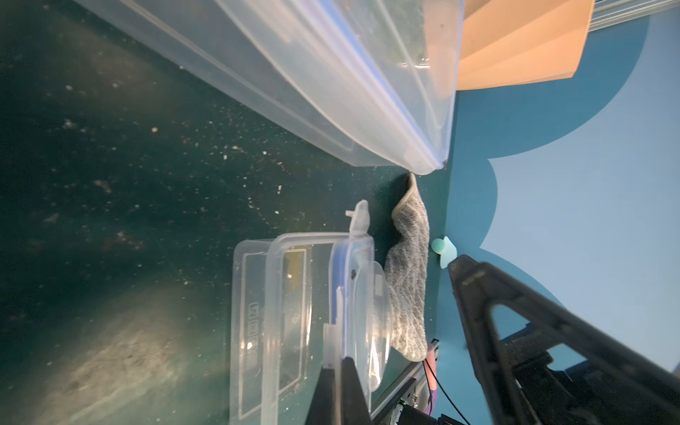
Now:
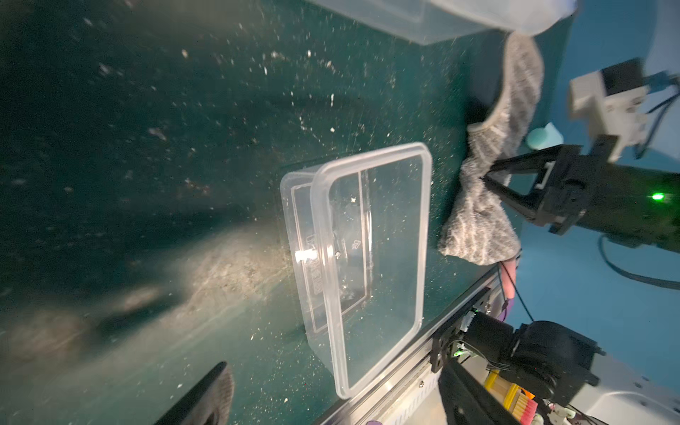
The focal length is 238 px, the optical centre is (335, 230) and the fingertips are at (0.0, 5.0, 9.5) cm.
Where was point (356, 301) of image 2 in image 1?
[290, 381]
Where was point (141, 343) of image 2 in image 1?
out of view
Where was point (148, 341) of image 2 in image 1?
out of view
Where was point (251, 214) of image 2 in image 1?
[182, 277]
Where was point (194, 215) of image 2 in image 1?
[116, 270]
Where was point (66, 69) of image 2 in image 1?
[26, 115]
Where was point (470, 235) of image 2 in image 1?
[396, 317]
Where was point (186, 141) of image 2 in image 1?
[131, 197]
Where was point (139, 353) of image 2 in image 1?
out of view
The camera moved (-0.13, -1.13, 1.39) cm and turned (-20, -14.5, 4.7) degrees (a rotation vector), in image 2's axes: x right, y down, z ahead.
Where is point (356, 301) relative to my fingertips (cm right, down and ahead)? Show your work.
In image 1: (290, 381)
Lens distortion: small, but non-square pixels can throw off triangulation
Depth by eye ≈ 20.7 cm
Right of the camera ≈ 1.8 cm
Down from the camera ≈ 5.7 cm
From the fingertips = (right, down, depth) − fingertips = (1.8, 5.7, 20.7) − (0.0, 5.0, 9.5) = (1.8, 0.7, 11.2) cm
Would the fingertips close on that exact spot? no
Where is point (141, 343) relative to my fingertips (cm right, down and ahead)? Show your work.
In image 1: out of view, so can't triangulate
Depth by eye ≈ 10.9 cm
Right of the camera ≈ -8.9 cm
Down from the camera ≈ 4.8 cm
From the fingertips = (right, down, depth) − fingertips = (-8.9, 4.8, 10.9) − (0.0, 5.0, 9.5) = (-8.9, -0.2, 1.4) cm
Would the fingertips close on that exact spot? no
